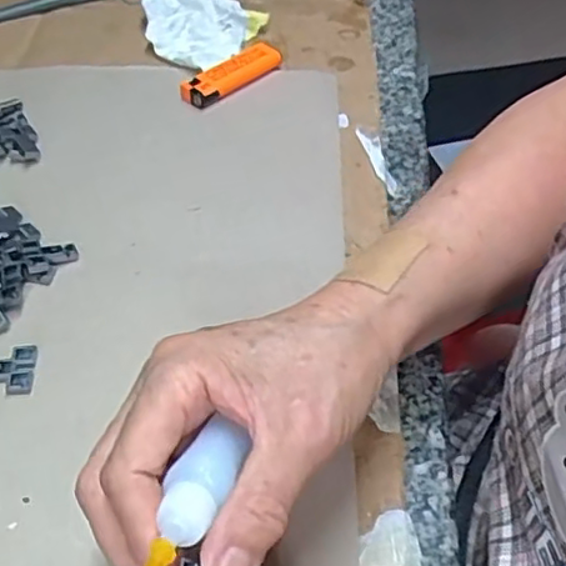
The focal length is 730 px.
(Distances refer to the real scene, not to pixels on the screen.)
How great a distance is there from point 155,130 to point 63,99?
7.6 centimetres

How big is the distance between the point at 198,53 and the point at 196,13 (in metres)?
0.049

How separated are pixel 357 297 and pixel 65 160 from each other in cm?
26.8

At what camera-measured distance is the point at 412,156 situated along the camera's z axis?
491 mm

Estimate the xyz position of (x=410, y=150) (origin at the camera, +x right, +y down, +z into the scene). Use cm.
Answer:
(8.5, -8.9, 49.4)

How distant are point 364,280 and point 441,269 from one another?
0.038 m

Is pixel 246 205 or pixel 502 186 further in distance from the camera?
pixel 246 205

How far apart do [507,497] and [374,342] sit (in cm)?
7.3

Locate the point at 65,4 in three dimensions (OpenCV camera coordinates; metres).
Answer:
(-0.183, -0.235, 0.597)

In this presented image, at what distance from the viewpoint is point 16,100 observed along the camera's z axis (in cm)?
49.7

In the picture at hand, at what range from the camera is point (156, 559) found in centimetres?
20.3

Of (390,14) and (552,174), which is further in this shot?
(390,14)

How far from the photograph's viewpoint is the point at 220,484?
0.234m

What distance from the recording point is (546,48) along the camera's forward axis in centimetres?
256.7

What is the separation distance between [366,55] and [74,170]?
9.61 inches

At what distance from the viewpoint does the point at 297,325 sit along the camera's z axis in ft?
0.858

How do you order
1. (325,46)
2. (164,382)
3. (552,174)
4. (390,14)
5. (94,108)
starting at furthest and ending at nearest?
1. (390,14)
2. (325,46)
3. (94,108)
4. (552,174)
5. (164,382)

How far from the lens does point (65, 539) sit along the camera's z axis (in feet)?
0.969

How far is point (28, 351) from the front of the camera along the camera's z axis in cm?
35.7

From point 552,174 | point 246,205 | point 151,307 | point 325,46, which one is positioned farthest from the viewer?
point 325,46

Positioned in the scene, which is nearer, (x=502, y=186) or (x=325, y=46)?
(x=502, y=186)

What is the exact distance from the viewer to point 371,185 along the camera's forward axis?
1.506 ft

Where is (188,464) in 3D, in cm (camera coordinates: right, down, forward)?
(-3.1, 5.9, 23.8)
